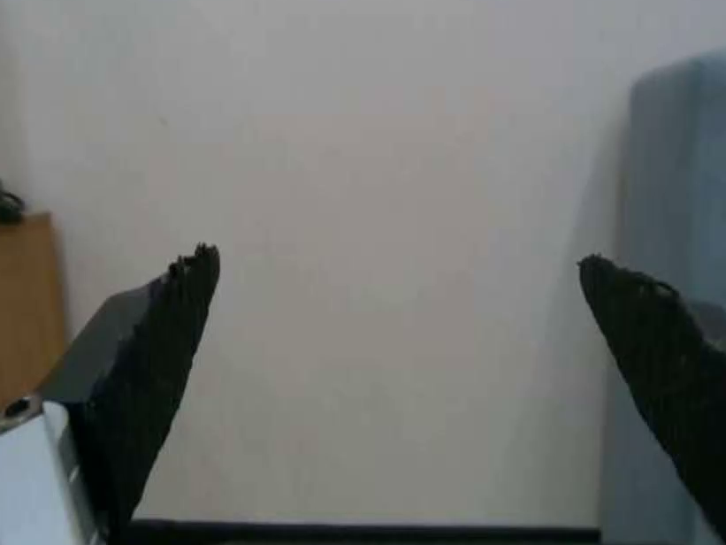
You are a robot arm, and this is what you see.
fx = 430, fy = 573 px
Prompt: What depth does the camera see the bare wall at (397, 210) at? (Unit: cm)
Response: 63.3

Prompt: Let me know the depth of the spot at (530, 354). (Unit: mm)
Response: 653

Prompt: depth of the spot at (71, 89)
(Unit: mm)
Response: 634

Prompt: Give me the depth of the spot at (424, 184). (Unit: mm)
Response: 625

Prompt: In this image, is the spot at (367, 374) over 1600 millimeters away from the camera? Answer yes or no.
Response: No

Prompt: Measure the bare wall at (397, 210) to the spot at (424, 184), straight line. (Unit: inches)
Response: 1.9

